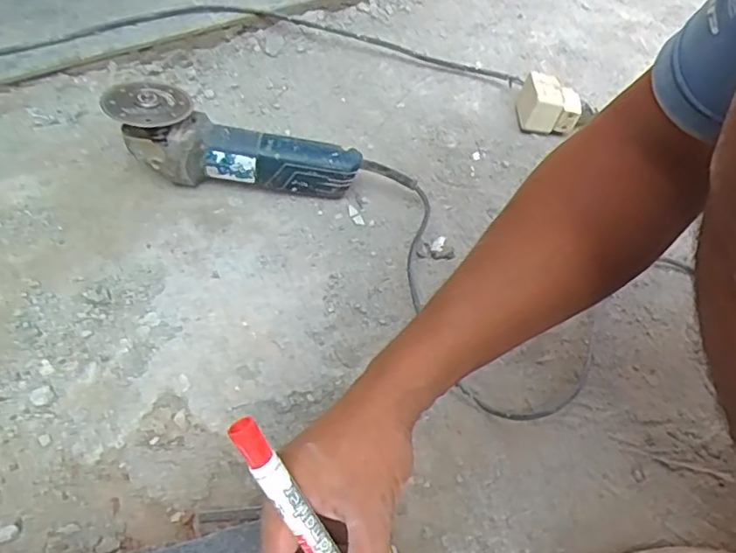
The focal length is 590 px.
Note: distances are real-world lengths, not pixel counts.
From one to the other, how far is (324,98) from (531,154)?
306mm

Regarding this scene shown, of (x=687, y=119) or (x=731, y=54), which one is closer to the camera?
(x=731, y=54)

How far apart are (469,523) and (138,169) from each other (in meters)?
0.555

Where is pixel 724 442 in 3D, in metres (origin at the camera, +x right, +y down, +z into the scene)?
(0.326, 0.152, 0.544)

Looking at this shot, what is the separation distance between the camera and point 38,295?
0.610m

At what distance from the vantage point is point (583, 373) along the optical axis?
1.925ft

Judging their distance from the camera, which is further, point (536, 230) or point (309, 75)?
point (309, 75)

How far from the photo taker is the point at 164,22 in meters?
0.947

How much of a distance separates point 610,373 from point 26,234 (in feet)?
2.105

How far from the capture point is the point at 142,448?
20.08 inches

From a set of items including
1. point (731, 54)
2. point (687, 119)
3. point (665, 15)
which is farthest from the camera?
point (665, 15)

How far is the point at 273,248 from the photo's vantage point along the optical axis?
26.05 inches

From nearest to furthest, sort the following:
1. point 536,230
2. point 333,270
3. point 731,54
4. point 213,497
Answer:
point 731,54
point 536,230
point 213,497
point 333,270

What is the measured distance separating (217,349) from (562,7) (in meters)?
0.864

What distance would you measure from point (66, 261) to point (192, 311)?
0.167 metres

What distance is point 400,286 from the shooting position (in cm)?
64.3

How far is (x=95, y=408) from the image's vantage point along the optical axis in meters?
0.523

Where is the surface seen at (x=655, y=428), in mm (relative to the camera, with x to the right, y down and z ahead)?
(267, 141, 553)

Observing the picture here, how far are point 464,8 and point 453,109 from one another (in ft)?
0.907

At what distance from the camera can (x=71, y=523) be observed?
1.559ft

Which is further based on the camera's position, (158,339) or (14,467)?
(158,339)

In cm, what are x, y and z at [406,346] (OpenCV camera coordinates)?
(2.3, 4.2, 35.8)

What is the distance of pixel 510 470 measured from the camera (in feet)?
1.672
